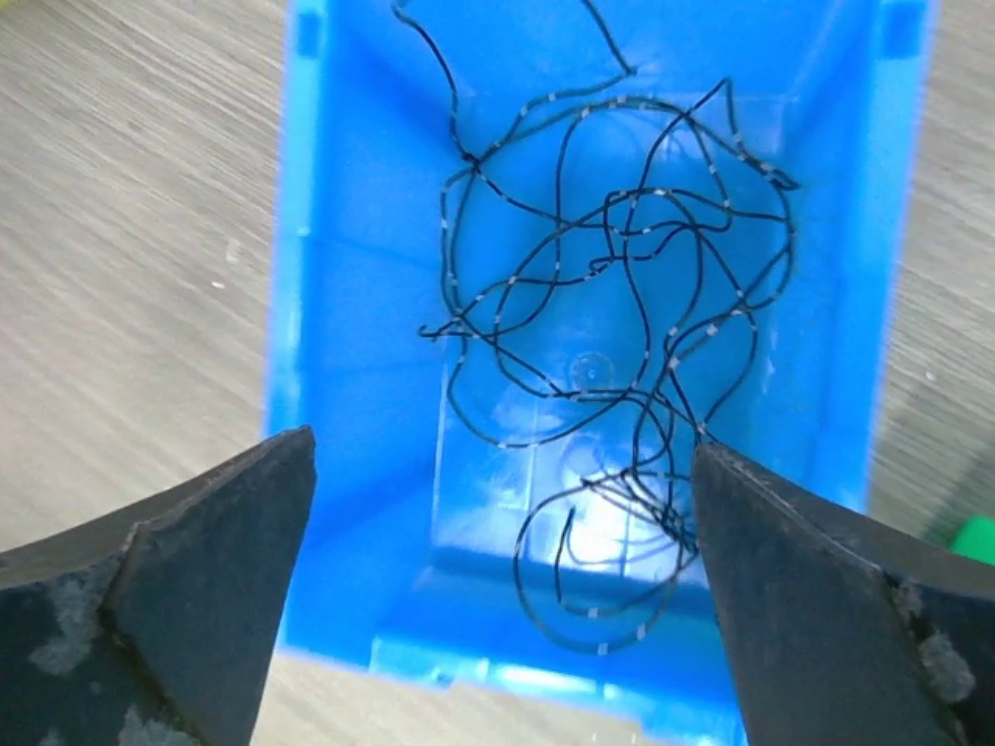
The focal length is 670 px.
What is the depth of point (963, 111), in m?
0.237
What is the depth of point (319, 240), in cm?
19.3
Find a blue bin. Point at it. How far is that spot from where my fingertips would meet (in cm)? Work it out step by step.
Where the fingertips would meet: pixel (498, 451), depth ≈ 14.9 cm
Blue bin: pixel (748, 100), depth ≈ 24.3 cm
Forward = object depth − fingertip depth = 24.3 − 14.9 = 9.4 cm
Right of the fingertips ≈ 8.9 cm
Down from the fingertips ≈ -11.7 cm
Total distance = √(forward² + right² + down²) = √(9.4² + 8.9² + (-11.7)²) = 17.4 cm
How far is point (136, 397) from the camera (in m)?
0.326
